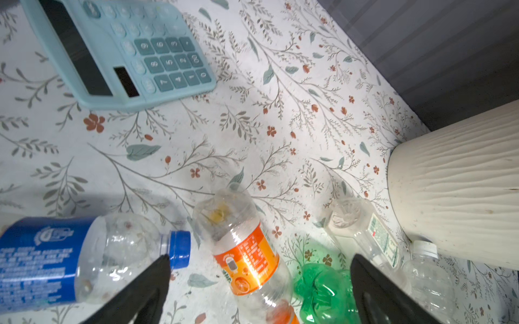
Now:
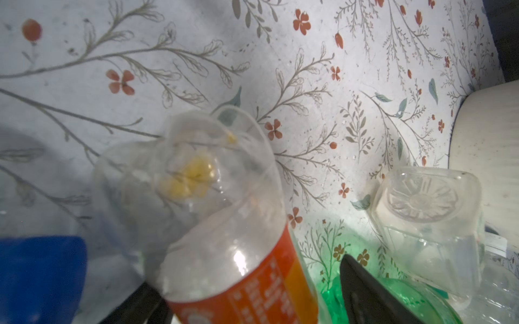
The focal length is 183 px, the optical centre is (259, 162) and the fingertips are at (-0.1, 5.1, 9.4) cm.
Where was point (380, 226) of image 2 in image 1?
[331, 236]
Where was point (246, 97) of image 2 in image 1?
[246, 171]
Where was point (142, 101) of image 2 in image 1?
[202, 179]
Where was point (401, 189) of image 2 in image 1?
[340, 212]
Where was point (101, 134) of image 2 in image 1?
[188, 194]
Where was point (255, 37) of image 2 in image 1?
[249, 143]
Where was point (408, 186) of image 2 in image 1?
[342, 210]
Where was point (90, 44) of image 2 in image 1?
[185, 160]
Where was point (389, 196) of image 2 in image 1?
[333, 216]
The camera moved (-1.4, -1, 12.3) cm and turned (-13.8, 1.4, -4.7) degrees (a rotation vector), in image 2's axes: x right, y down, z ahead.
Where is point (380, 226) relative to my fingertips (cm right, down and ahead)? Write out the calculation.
In image 1: (331, 236)
Lens distortion: small
With the camera's turn undone = (331, 236) rotated by (13.8, -1.4, 4.7) degrees = (317, 193)
Parallax in x = 317 − 380 = -63 px
Pixels from centre = 317 − 259 = 58 px
Depth = (focal length × move right − pixels from centre × move ahead) / parallax = (183 × (-1.4) − 58 × 12.3) / (-63) = (-256.2 − 713.4) / (-63) = -969.6 / (-63) = 15.4 cm
Right of the camera ≈ 10.2 cm
Down from the camera ≈ 5.1 cm
Offset = (right, down, depth) − fingertips = (10.2, 5.1, 15.4) − (-0.1, 5.1, 9.4) = (10.3, 0.0, 6.0) cm
Between the fingers? no
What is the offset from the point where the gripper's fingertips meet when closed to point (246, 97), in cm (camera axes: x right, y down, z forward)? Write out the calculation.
In image 1: (246, 171)
Lens distortion: small, but non-square pixels can throw off triangulation
Depth by eye ≈ 11.6 cm
Right of the camera ≈ -0.9 cm
Down from the camera ≈ -3.8 cm
Offset = (right, down, depth) − fingertips = (-0.9, -3.8, 11.6) − (-0.1, 5.1, 9.4) = (-0.8, -8.9, 2.2) cm
Between the fingers? no
